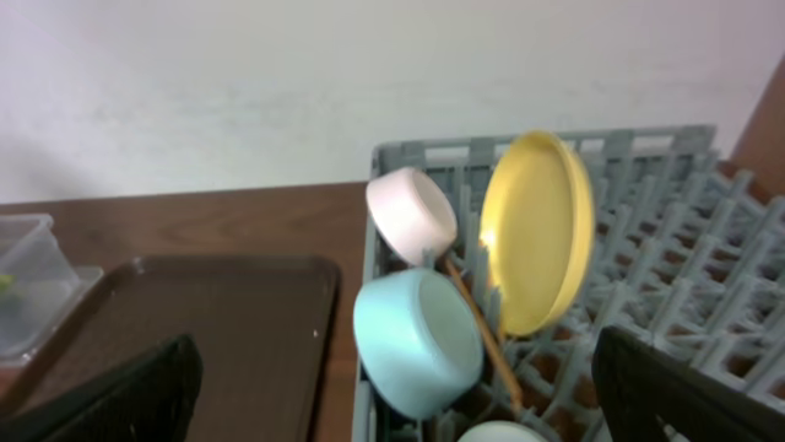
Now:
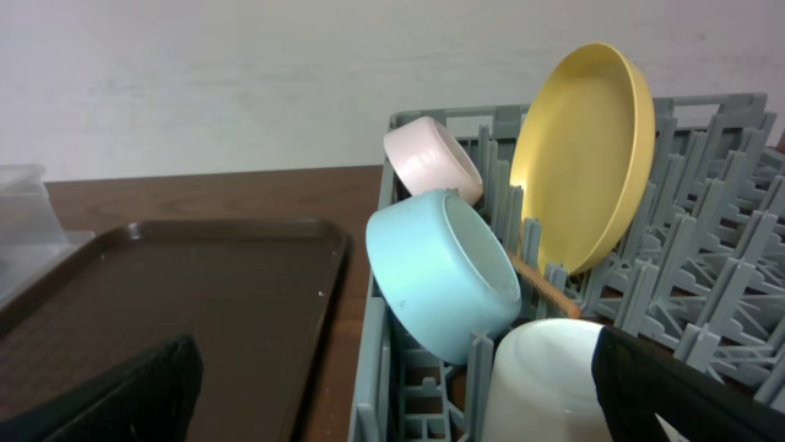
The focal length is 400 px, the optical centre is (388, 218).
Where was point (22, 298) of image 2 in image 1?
[49, 343]
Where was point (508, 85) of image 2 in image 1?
[484, 109]
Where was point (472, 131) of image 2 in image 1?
[450, 161]
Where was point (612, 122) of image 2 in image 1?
[564, 202]
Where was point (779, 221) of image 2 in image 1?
[714, 256]
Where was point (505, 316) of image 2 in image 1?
[466, 385]
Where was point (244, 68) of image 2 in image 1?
[230, 96]
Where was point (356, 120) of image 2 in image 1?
[340, 143]
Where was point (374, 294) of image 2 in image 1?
[362, 377]
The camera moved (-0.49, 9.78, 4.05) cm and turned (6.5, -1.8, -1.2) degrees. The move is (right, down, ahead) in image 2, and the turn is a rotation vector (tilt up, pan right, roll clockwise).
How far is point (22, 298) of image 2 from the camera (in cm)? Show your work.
In image 1: (49, 343)
Lens distortion: small
With the camera's turn undone = (49, 343) rotated by (-6.5, 1.8, 1.2) degrees = (54, 384)
Shift in y = 384 - 298 = 86 px
Pixels from centre = 384 - 218 = 166 px
Depth = (focal length * move down - pixels from centre * move ahead) / shift = (400 * 9.78 - 166 * 4.05) / 86 = (3912 - 672.3) / 86 = 3239.7 / 86 = 37.7 cm
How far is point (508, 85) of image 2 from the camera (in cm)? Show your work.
In image 1: (484, 109)
Lens distortion: small
With the camera's turn undone = (484, 109) rotated by (-6.5, 1.8, 1.2) degrees = (497, 158)
Shift in y = 158 - 85 = 73 px
Pixels from centre = 158 - 218 = -60 px
Depth = (focal length * move down - pixels from centre * move ahead) / shift = (400 * 9.78 - (-60) * 4.05) / 73 = (3912 - (-243)) / 73 = 4155 / 73 = 56.9 cm
